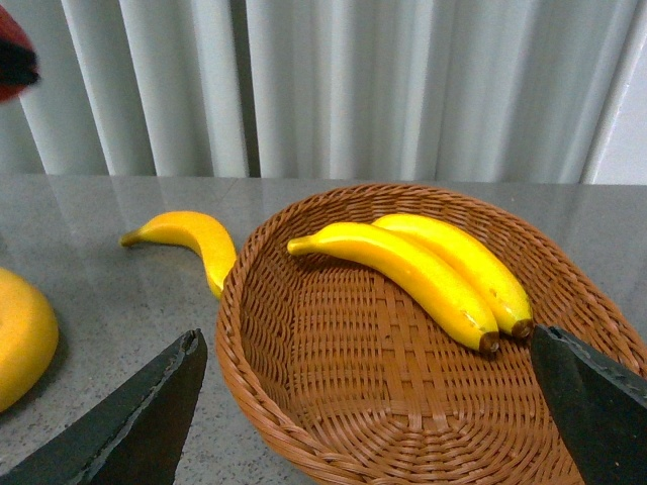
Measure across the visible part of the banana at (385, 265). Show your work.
Actual size ≈ 16.8 cm
Edges: (319, 230), (495, 323)
Size in the image = √((495 - 319)² + (323 - 230)²) = 199 px
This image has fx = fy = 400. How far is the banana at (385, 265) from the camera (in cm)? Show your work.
Depth = focal length · actual size / size in the image = 400 · 16.8 / 199 = 33.8 cm
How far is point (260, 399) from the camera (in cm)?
19.4
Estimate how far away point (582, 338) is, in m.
0.26
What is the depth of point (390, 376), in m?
0.28
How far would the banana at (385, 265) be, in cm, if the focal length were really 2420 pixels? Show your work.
Depth = focal length · actual size / size in the image = 2420 · 16.8 / 199 = 204.3 cm
